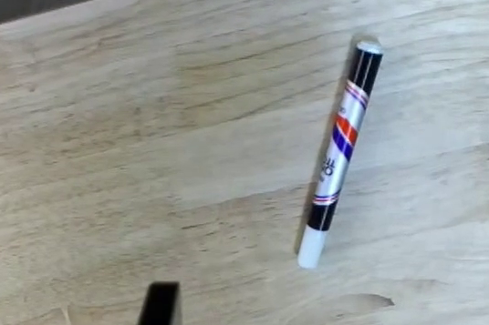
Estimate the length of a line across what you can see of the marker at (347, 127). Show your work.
Actual span: about 14.7 cm
Endpoints: (307, 267), (372, 41)
Span in the image = sqrt((372 - 307)^2 + (267 - 41)^2) = 235 px
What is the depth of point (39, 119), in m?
0.413
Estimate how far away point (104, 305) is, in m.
0.468
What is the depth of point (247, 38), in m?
0.390
